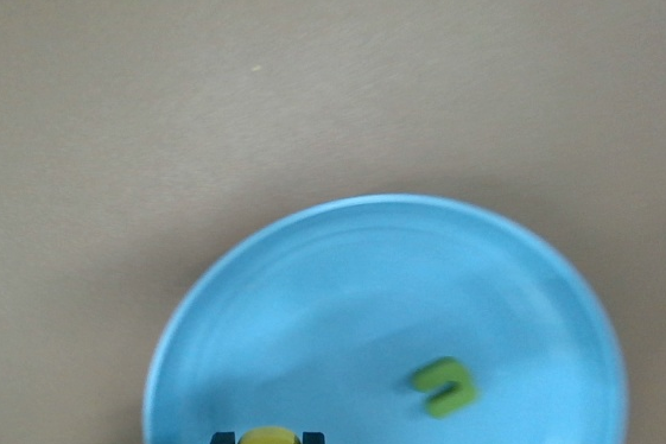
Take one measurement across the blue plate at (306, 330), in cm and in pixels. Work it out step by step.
Physical size ≈ 18.7 cm
Opposite edges: (176, 312), (625, 412)
Size in pixels = √((625 - 176)² + (412 - 312)²) = 460 px
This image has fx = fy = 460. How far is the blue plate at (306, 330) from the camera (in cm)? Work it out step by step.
Depth = focal length × physical size / size in pixels = 460 × 18.7 / 460 = 18.7 cm
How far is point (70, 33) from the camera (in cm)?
18.0
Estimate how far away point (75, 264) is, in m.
0.199
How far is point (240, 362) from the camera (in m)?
0.199
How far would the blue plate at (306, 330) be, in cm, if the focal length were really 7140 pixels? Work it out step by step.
Depth = focal length × physical size / size in pixels = 7140 × 18.7 / 460 = 290.3 cm
